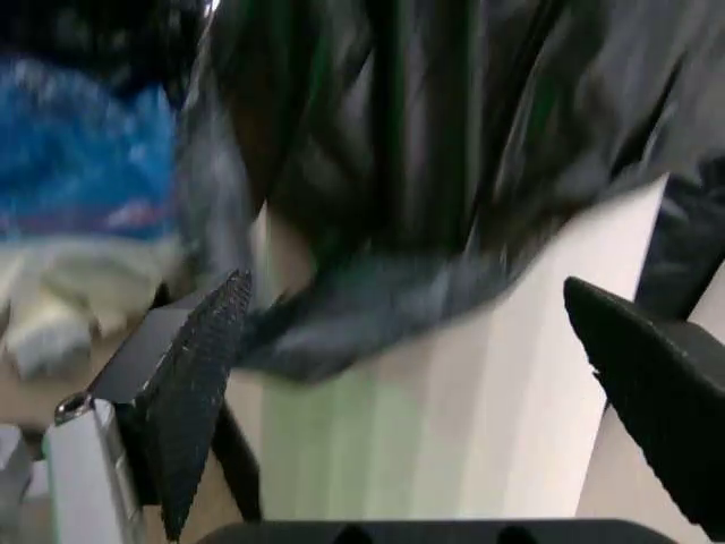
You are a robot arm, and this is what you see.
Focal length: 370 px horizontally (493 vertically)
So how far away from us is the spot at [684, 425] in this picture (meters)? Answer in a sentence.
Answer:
The spot at [684, 425] is at a depth of 0.075 m.
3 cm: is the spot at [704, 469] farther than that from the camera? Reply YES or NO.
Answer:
YES.
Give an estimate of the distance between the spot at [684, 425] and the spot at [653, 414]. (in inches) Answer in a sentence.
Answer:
The spot at [653, 414] lies at a distance from the spot at [684, 425] of about 0.3 in.
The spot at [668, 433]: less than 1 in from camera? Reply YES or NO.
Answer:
NO.
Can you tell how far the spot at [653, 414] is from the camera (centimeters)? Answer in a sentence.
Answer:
The spot at [653, 414] has a depth from the camera of 8.3 cm.
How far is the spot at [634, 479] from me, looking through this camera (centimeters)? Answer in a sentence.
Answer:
From the lens, the spot at [634, 479] is about 31.7 cm away.
